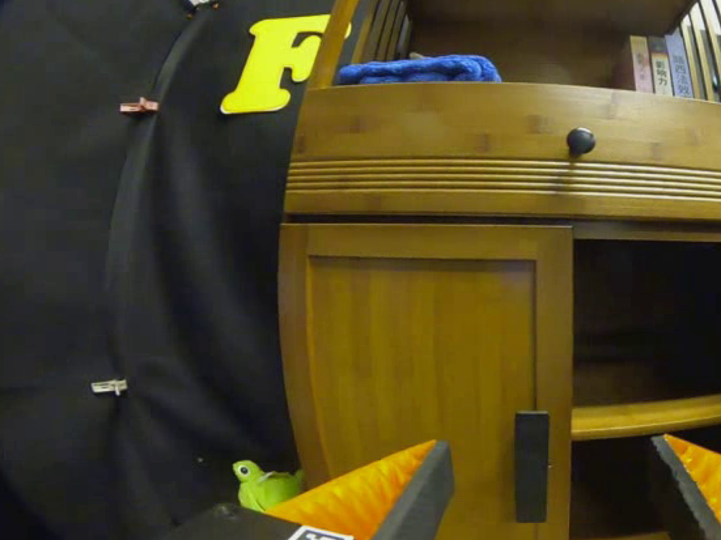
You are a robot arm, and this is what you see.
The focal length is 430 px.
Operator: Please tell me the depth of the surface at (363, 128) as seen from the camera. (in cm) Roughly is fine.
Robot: That's 40 cm.
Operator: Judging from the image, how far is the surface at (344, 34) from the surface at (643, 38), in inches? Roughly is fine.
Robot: Somewhere around 21 in.
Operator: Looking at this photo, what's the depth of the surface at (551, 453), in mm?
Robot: 343 mm from the camera.
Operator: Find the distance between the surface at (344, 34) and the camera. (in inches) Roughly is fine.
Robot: The depth is 19 in.
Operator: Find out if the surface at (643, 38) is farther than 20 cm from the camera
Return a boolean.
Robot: true
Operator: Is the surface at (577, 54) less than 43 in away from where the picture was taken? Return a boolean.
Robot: true
